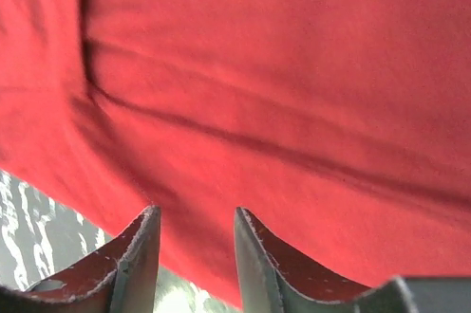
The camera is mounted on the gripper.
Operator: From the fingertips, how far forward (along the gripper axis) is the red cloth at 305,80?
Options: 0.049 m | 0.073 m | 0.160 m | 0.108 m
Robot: 0.073 m
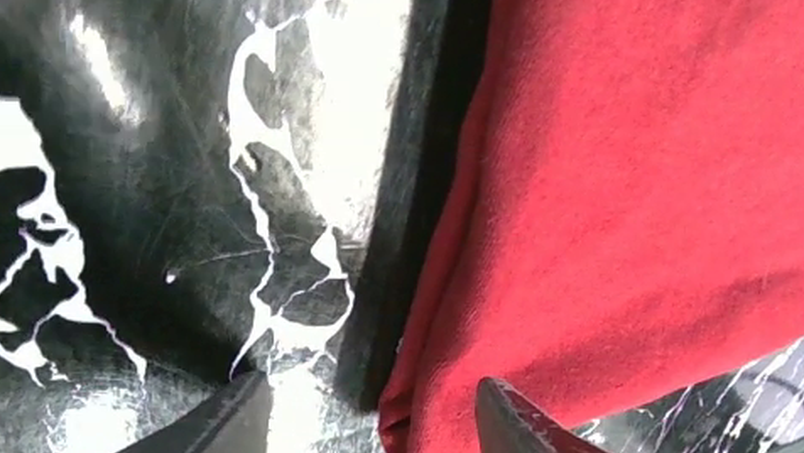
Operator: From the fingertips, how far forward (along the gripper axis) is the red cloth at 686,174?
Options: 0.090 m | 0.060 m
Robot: 0.060 m
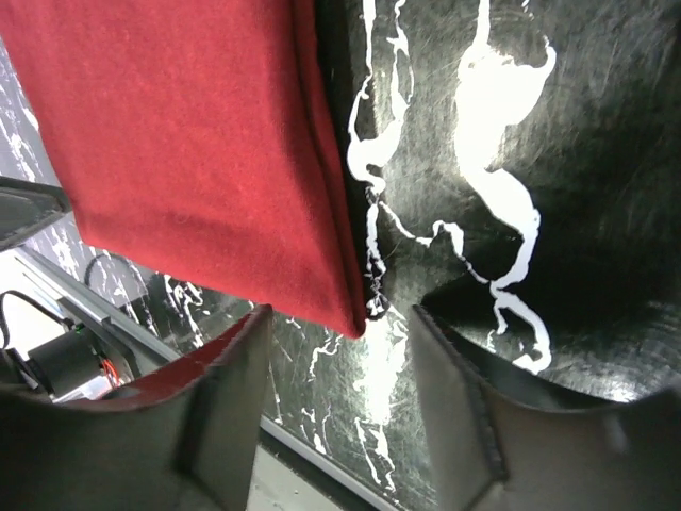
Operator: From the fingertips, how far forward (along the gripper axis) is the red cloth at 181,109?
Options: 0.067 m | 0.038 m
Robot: 0.067 m
